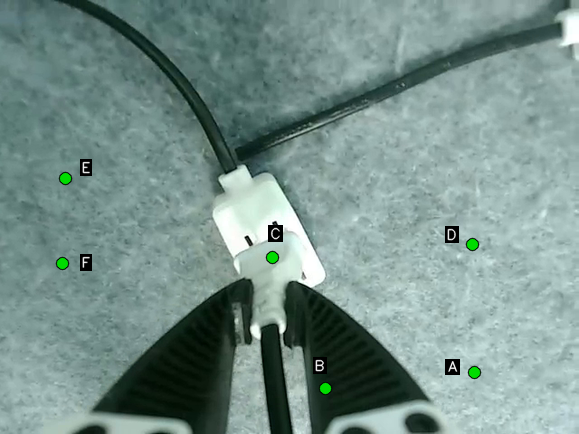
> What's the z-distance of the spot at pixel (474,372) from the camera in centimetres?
~20.4 cm
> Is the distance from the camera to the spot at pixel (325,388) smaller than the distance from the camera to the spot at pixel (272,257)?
yes
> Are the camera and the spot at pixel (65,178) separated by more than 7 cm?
yes
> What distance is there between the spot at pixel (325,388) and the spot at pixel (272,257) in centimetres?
~5.7 cm
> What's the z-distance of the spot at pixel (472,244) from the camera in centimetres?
~18.0 cm
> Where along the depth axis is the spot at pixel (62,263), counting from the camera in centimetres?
~17.9 cm
